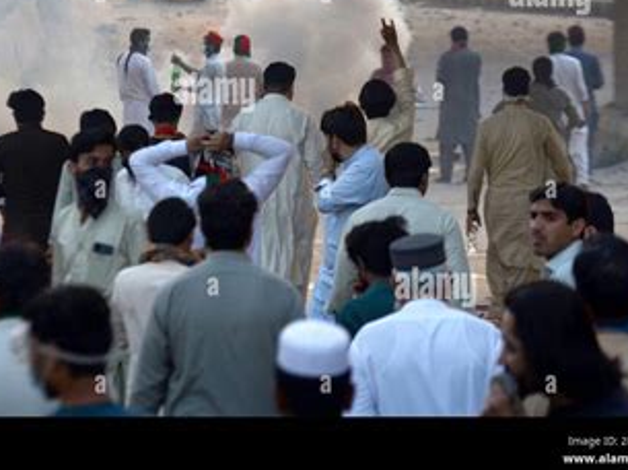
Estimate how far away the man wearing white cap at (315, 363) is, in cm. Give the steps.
Opposite edges: (314, 318), (314, 419)
True size ≈ 25.0 cm
Size in pixels = 419 − 318 = 101 px
Focal length ≈ 2380 px
Depth = focal length × true size ÷ size in pixels = 2380 × 25.0 ÷ 101 = 589.1 cm
